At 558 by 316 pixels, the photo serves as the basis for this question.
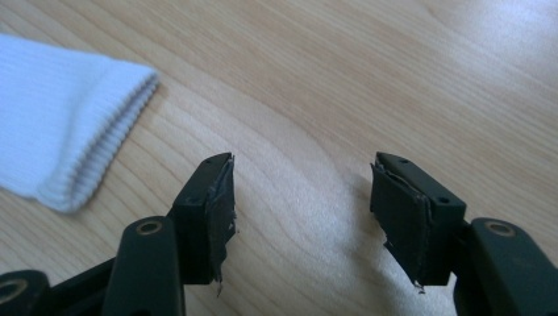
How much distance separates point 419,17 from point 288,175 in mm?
111

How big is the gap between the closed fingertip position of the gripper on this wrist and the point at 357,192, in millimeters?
24

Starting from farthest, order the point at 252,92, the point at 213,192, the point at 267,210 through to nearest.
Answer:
the point at 252,92 > the point at 267,210 > the point at 213,192

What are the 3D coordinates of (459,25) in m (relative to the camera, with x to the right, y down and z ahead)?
(0.093, -0.068, 0.146)

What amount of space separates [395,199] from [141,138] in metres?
0.107

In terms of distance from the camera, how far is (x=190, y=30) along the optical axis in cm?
15.1

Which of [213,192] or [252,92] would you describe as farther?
[252,92]

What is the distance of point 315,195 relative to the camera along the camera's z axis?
11.5 centimetres

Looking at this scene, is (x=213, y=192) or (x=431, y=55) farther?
(x=431, y=55)

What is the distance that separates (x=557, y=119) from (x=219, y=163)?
146mm

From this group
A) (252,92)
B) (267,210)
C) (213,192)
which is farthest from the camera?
(252,92)

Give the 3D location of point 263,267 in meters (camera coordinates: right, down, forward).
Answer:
(-0.005, 0.041, 0.105)

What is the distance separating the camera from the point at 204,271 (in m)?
0.070

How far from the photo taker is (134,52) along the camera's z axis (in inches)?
5.79

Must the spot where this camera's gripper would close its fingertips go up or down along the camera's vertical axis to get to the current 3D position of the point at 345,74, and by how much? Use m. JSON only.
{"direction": "up", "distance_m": 0.046}

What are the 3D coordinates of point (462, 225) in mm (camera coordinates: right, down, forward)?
(42, 16, 65)

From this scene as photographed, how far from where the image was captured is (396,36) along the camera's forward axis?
0.144 meters

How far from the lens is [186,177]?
120 mm

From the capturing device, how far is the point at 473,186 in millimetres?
114

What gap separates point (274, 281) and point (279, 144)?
5.5 cm

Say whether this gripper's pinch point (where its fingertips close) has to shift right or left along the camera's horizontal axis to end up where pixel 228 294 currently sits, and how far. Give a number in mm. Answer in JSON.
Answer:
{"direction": "left", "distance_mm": 27}

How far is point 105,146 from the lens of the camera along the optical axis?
12.0 centimetres

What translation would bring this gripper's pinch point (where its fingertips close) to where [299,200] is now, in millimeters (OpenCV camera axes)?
(-1, 11, 2)

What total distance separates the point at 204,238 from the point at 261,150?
0.197 ft

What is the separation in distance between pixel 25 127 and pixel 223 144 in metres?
0.089

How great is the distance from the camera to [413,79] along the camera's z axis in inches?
5.29
